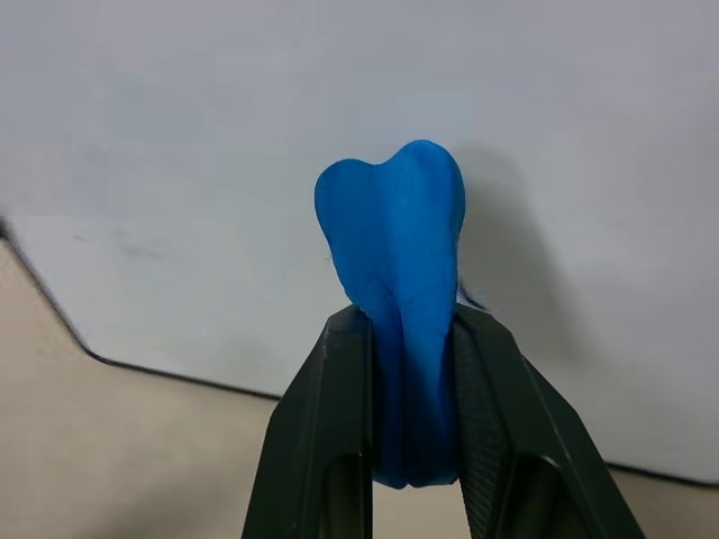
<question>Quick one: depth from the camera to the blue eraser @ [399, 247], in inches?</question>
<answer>Somewhere near 3.3 inches.</answer>
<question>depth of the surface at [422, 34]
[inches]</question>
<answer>Its depth is about 3.3 inches.</answer>
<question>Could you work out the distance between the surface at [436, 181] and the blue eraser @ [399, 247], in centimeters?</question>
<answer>They're about 1.6 centimeters apart.</answer>
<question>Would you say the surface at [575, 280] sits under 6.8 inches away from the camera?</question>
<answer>Yep</answer>
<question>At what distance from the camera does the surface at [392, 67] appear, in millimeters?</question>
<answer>90 millimeters.</answer>
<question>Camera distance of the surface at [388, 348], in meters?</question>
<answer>It's about 0.079 meters away.</answer>
